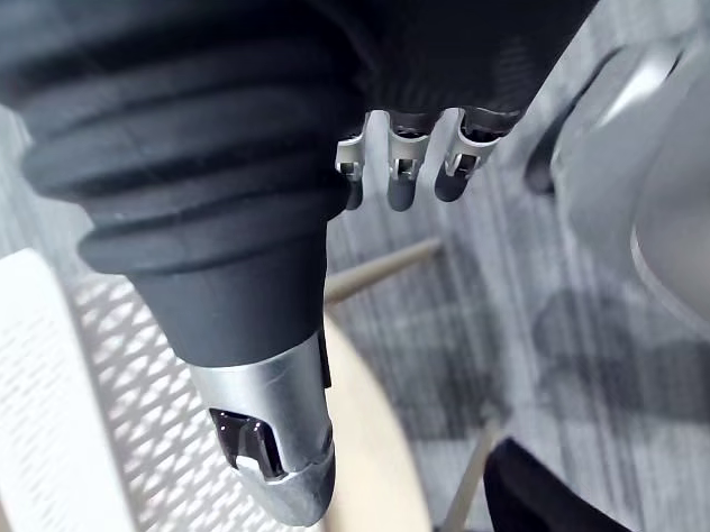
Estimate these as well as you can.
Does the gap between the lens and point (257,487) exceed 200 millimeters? nope
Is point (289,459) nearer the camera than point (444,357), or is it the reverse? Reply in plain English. Of point (289,459) and point (444,357), the one in front from the camera's view is point (289,459).
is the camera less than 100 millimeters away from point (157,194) yep
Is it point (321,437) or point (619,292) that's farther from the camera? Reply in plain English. Of point (321,437) and point (619,292), the one sitting further away is point (619,292).
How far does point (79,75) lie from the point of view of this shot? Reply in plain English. The distance from the camera to point (79,75) is 42 millimeters.
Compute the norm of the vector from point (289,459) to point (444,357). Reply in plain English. Between point (289,459) and point (444,357), the distance is 614 millimeters.
